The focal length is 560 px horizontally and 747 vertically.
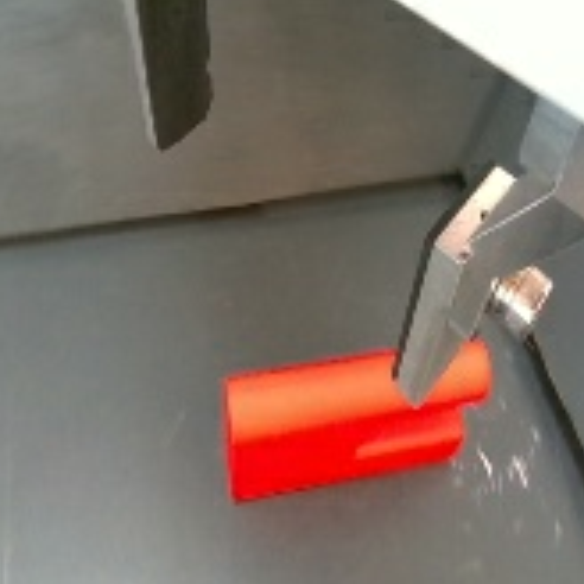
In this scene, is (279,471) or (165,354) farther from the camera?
(165,354)

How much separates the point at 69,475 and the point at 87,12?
168 millimetres

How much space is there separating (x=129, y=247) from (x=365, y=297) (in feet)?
0.41

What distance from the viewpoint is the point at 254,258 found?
298 mm

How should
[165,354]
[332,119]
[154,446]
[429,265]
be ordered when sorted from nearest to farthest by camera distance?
[429,265] < [154,446] < [165,354] < [332,119]

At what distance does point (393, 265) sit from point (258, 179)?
0.265 feet

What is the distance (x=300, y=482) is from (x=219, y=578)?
45 millimetres

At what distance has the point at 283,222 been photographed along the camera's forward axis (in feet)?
1.02

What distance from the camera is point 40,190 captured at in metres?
0.28

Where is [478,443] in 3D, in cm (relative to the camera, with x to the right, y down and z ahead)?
(8.6, 5.3, 25.9)

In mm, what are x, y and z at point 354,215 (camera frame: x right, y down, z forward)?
(35, -32, 319)

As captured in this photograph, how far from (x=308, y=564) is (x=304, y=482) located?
0.99 inches

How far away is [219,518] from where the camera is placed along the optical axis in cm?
22.9

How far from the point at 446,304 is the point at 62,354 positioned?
203 millimetres

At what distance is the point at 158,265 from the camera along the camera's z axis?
0.29 metres

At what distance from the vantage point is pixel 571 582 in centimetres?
23.2

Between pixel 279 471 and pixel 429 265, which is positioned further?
pixel 279 471

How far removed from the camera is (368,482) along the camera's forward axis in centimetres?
24.4

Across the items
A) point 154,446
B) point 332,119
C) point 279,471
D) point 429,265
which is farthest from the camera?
point 332,119

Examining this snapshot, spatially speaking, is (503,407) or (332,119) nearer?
(503,407)

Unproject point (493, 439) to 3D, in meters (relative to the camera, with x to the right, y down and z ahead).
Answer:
(0.093, 0.052, 0.260)

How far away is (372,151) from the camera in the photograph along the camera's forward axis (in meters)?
0.32

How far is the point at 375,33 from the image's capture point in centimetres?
30.7
